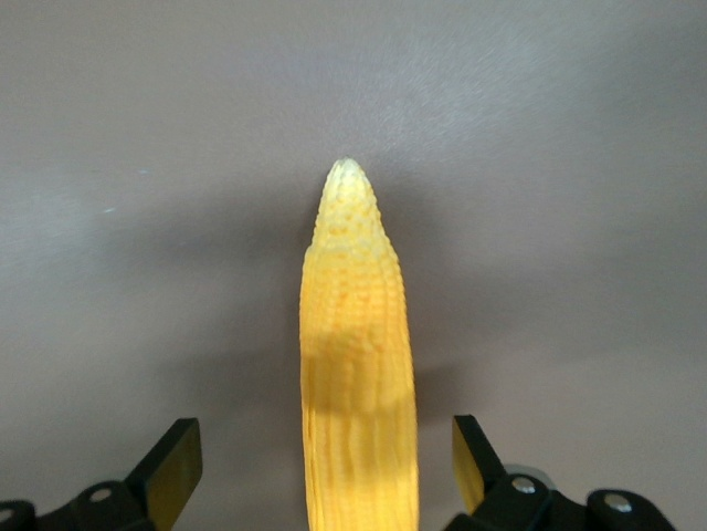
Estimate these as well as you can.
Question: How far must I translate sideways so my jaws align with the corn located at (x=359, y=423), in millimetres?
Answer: right by 12 mm

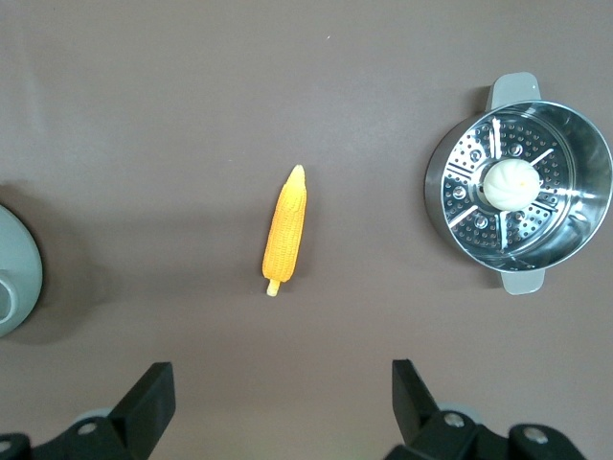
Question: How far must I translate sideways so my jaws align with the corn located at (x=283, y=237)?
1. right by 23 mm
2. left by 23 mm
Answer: 2.

